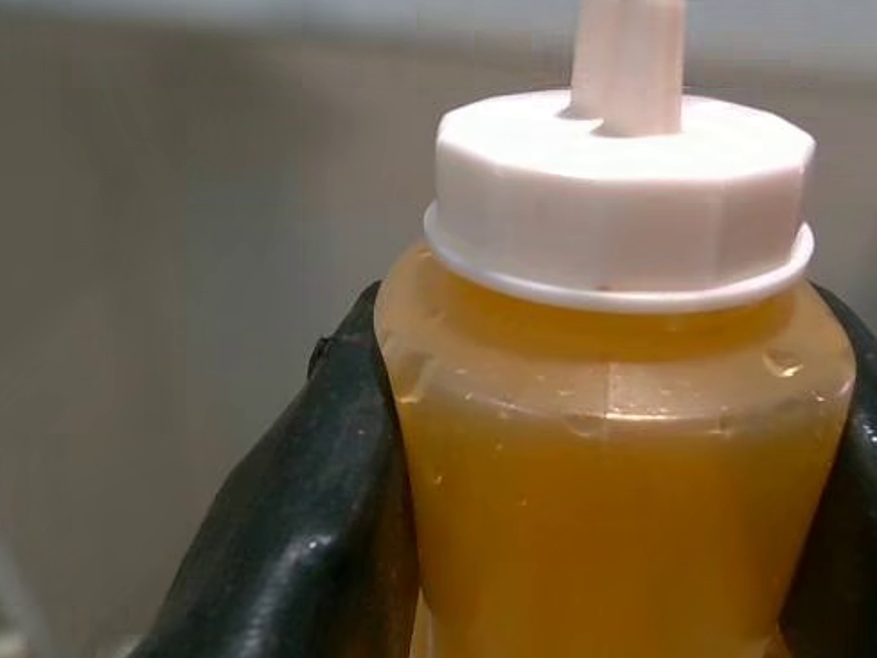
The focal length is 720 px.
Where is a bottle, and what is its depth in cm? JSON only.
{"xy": [622, 369], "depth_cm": 5.7}
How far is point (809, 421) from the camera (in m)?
0.059
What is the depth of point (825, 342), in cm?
6.6
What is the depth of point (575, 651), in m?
0.067
